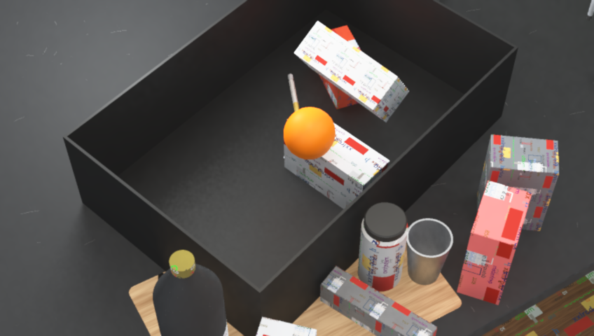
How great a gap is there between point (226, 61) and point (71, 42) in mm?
322

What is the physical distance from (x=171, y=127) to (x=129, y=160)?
3.77 inches

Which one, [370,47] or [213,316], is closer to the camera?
[213,316]

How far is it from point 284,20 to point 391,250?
0.551 metres

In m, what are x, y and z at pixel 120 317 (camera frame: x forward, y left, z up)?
(1.518, 0.263, -0.223)

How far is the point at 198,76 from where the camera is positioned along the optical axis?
169.7cm

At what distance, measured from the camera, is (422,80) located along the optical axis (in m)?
1.799

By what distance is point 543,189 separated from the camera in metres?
1.521

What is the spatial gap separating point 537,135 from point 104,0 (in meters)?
0.842

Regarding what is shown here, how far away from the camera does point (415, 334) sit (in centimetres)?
144.4

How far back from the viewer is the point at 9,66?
182.7 centimetres

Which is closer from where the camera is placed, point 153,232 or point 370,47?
point 153,232

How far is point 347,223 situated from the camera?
1.457 metres

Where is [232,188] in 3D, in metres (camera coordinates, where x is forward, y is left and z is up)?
(1.657, 0.105, -0.034)

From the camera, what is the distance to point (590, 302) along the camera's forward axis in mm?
2503

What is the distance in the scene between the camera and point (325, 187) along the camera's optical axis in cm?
162.8

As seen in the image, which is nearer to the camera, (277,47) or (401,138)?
(401,138)
